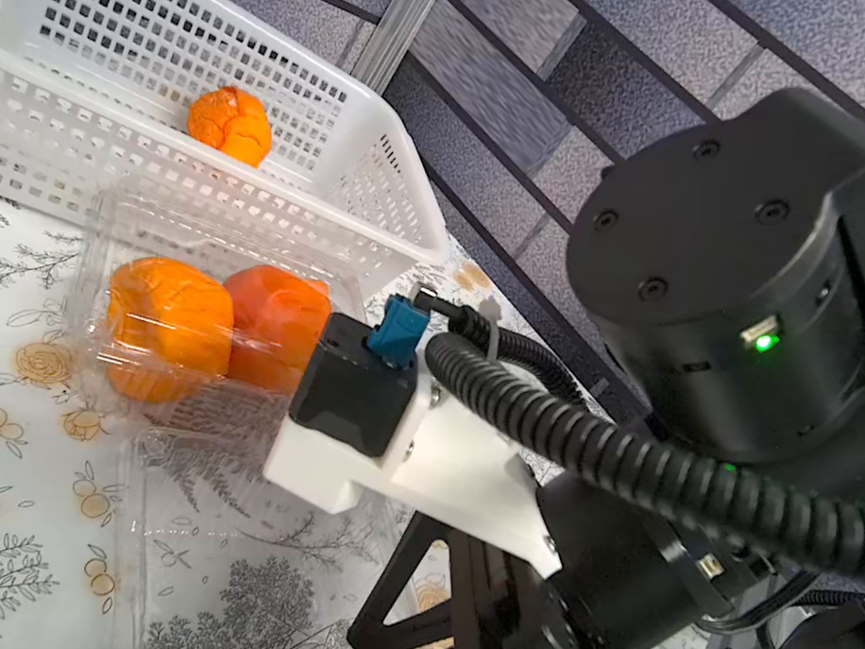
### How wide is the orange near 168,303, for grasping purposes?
6.0 cm

